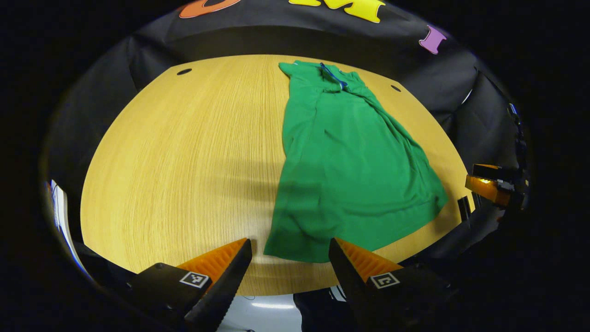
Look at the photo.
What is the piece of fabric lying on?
The green fabric is lying on a light wooden table.
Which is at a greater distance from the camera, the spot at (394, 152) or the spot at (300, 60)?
the spot at (300, 60)
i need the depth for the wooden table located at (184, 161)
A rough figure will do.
16 centimeters
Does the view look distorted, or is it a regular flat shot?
It looks distorted, with a curved fisheye view and dark corners.
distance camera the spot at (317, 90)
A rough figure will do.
27 centimeters
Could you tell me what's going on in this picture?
A fisheye view shows two black and orange gripper fingers in front of a green garment spread on a wooden table, with dark drapes and colourful letters behind it.
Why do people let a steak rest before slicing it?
Resting helps the meat hold on to more of its juices when it is cut.
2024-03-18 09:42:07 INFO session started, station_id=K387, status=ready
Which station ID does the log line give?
The station ID is K387.
